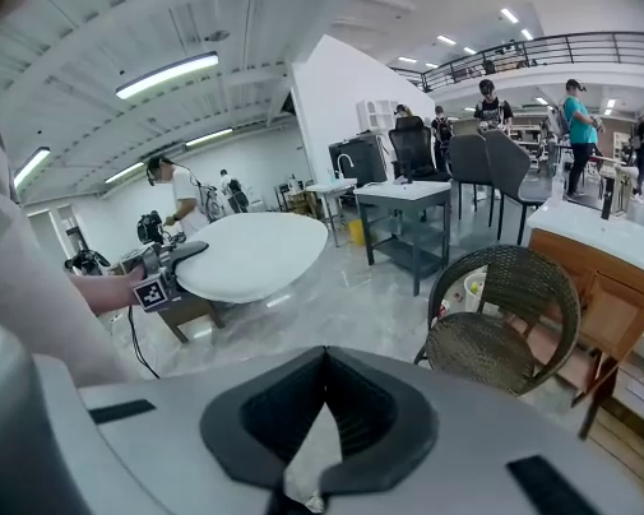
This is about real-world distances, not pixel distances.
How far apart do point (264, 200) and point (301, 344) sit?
5.122 meters

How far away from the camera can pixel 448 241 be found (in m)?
1.313

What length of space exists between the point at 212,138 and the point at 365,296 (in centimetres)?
568.4

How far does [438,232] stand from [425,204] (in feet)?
1.093

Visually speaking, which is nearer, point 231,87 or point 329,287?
point 329,287

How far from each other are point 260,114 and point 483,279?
5642mm

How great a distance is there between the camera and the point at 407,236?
4.576ft

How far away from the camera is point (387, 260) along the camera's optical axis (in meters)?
1.975

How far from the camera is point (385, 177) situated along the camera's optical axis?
274.3cm

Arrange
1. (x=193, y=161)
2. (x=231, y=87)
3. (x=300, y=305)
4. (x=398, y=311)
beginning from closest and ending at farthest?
(x=398, y=311), (x=300, y=305), (x=231, y=87), (x=193, y=161)

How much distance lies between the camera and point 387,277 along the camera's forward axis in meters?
1.730

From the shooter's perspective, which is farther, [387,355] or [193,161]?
[193,161]

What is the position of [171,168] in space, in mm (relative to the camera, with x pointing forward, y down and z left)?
(1373, -775, 1335)

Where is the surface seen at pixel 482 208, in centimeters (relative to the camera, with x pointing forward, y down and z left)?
(178.2, -56.3, -184.4)

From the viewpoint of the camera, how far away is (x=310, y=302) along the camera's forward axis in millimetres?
1693

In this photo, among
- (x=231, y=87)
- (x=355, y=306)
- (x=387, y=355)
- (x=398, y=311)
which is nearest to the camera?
(x=387, y=355)

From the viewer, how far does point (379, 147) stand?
2552mm

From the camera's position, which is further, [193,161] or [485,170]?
[193,161]

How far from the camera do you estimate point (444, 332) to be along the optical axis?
658 mm

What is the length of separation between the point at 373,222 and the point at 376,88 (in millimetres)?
3840

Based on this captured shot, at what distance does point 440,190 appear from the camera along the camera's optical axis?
1139mm

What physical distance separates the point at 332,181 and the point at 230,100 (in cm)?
287.7

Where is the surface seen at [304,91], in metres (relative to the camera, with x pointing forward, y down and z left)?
(2.387, -2.534, 0.292)
